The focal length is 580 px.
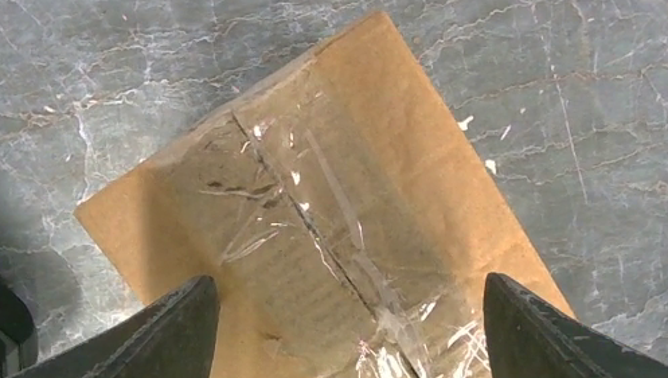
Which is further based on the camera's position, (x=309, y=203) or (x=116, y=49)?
(x=116, y=49)

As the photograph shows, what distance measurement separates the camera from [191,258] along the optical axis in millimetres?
149

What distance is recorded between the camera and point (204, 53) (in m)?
0.26

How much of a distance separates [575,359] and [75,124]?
0.763 ft

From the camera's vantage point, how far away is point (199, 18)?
0.845ft

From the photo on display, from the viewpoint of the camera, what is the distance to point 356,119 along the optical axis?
150 mm

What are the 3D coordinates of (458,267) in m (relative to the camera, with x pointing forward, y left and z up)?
(0.158, -0.034, -0.021)

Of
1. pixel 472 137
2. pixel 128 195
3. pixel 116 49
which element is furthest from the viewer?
pixel 472 137

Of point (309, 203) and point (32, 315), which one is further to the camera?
point (32, 315)

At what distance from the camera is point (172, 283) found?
0.490ft

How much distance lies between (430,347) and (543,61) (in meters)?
0.17

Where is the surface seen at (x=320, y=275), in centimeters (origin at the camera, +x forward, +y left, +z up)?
(15.2, 0.3, -2.3)

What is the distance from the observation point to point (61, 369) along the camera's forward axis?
0.291 feet

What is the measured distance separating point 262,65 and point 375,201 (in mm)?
132

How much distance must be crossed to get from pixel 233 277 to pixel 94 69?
0.15 meters

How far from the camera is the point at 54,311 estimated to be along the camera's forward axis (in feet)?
0.87

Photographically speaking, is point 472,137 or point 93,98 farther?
point 472,137

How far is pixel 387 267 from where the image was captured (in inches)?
6.07

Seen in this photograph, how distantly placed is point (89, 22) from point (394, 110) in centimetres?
16.5

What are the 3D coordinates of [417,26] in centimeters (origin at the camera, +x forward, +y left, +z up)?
(26.8, -3.8, 7.4)

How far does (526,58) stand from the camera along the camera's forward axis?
0.28 meters

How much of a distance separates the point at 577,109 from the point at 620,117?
0.077ft

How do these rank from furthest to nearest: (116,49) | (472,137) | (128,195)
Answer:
(472,137) → (116,49) → (128,195)
